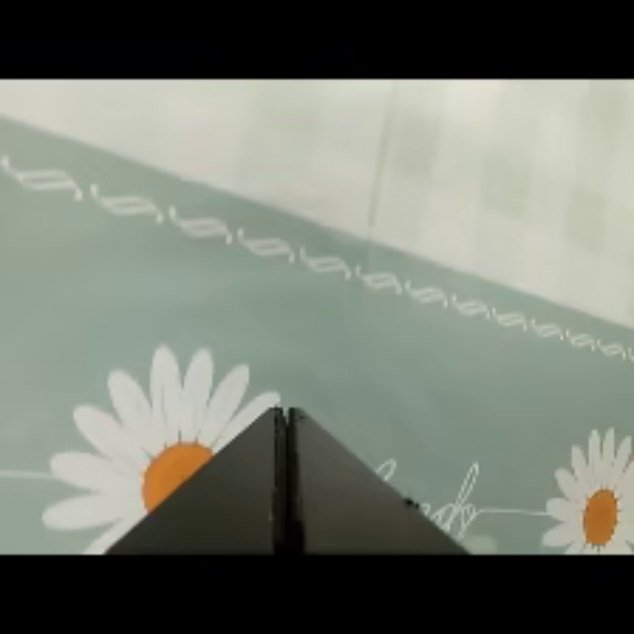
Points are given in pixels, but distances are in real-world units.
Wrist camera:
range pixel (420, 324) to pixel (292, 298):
84 mm
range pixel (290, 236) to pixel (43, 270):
116 mm
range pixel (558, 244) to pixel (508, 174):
63 mm
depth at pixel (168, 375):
299 mm
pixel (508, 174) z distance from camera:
408 mm
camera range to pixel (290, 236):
330 mm
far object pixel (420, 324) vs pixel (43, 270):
pixel (420, 324)
